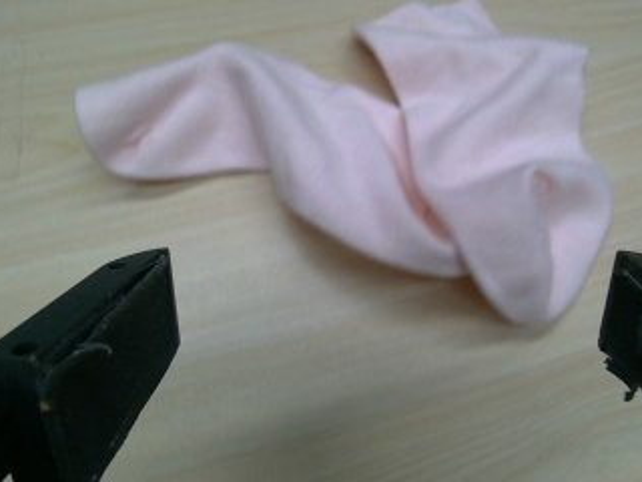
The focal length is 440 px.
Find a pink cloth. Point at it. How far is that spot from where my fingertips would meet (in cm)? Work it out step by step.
Where the fingertips would meet: pixel (386, 270), depth ≈ 11.4 cm
Pink cloth: pixel (450, 179), depth ≈ 15.3 cm
Forward = object depth − fingertip depth = 15.3 − 11.4 = 3.9 cm
Right of the fingertips ≈ 2.6 cm
Down from the fingertips ≈ -2.9 cm
Total distance = √(forward² + right² + down²) = √(3.9² + 2.6² + (-2.9)²) = 5.5 cm
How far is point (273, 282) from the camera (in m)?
0.156
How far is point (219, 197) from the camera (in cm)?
17.1
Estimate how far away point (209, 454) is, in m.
0.131
